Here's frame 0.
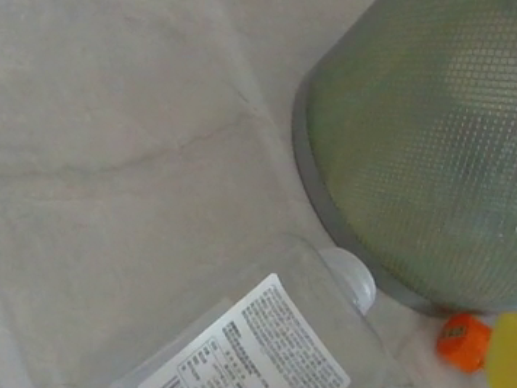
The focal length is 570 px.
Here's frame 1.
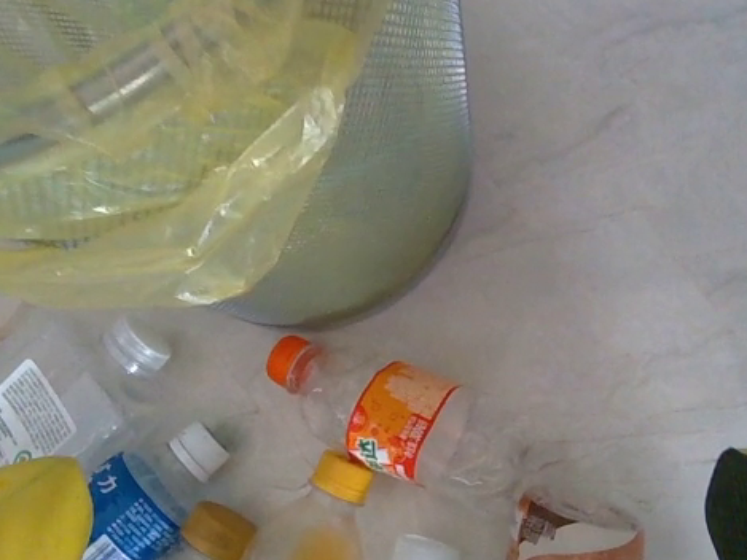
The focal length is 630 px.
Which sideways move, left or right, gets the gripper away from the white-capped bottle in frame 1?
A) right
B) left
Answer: A) right
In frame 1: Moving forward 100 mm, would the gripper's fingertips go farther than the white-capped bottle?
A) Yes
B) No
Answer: B) No
